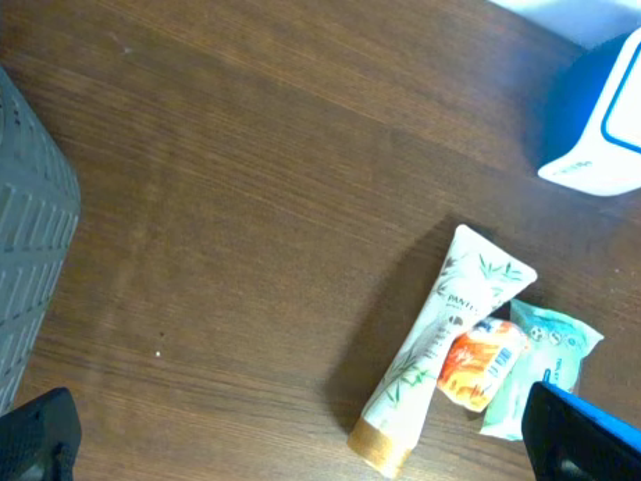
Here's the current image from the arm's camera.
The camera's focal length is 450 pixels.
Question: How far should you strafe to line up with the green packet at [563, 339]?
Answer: Roughly 22.1 centimeters right.

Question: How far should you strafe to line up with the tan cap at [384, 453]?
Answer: Roughly 6.3 centimeters right.

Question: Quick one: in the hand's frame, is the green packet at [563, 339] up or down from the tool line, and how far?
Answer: It's 16.2 centimeters down.

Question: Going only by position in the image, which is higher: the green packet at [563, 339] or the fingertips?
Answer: The green packet at [563, 339] is higher in the image.

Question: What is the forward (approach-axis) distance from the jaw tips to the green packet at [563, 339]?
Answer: Approx. 24.0 centimeters.

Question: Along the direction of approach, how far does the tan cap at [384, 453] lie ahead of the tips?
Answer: Roughly 17.6 centimeters ahead of the tips.

